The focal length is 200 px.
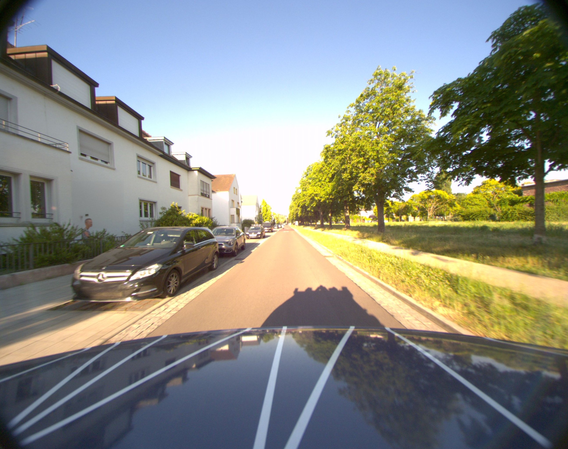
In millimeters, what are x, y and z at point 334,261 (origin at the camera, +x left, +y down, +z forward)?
(-2149, 1515, 8772)

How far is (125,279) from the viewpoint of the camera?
3779mm

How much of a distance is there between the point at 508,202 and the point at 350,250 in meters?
38.4

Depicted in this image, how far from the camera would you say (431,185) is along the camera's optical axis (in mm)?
14284

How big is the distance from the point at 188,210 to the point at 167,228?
22.7 feet

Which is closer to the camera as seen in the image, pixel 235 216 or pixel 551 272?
pixel 551 272

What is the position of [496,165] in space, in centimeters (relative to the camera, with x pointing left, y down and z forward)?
(-888, -257, 838)

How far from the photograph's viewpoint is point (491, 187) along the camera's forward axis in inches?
1664

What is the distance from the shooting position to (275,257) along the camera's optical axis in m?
10.0

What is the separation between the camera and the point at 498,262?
609cm

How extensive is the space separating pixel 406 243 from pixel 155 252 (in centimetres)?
1131

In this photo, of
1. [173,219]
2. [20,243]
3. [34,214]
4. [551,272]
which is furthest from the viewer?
[173,219]

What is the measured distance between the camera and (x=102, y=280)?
3615 millimetres

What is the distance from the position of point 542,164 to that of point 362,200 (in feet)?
68.5

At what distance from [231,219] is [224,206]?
2661 mm

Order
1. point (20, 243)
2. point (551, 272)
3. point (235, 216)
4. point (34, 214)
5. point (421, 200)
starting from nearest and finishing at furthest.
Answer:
1. point (551, 272)
2. point (20, 243)
3. point (34, 214)
4. point (235, 216)
5. point (421, 200)

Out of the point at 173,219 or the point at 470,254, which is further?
the point at 173,219

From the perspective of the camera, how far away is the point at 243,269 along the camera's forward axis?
784 centimetres

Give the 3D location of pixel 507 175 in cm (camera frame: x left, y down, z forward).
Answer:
(-879, -202, 787)

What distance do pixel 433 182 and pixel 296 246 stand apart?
10.3 m

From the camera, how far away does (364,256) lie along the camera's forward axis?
27.5ft

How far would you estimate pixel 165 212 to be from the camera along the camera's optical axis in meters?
14.7
